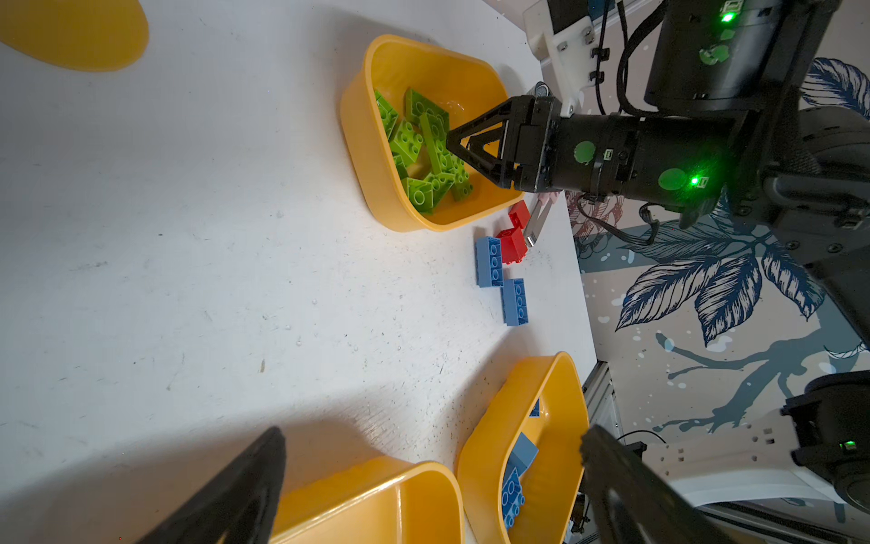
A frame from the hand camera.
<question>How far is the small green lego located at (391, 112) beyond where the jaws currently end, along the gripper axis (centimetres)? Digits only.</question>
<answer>29.2</answer>
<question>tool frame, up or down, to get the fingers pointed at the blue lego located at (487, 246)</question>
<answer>down</answer>
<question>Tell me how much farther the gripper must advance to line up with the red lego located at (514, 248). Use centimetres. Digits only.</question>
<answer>34.5</answer>
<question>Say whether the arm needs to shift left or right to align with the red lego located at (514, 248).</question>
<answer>right</answer>
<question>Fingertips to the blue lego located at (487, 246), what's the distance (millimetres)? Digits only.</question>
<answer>329</answer>
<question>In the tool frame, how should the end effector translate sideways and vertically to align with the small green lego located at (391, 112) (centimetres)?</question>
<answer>left: 4.0; up: 7.8</answer>
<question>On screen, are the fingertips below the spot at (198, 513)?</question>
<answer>no</answer>
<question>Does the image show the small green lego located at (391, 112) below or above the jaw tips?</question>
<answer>above</answer>
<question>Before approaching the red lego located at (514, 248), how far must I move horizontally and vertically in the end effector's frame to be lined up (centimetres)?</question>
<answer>right: 12.2; down: 9.0</answer>
